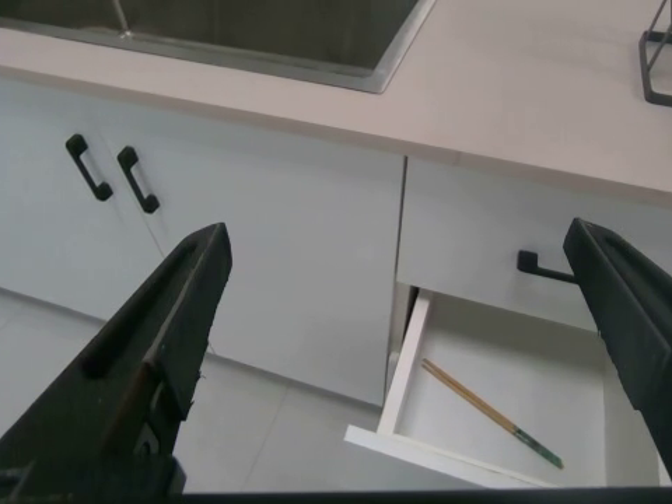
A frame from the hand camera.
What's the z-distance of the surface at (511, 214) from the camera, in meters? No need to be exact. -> Approximately 0.45 meters.
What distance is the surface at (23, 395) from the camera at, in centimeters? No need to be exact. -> Approximately 109 centimeters.
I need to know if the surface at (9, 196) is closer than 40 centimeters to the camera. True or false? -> False.
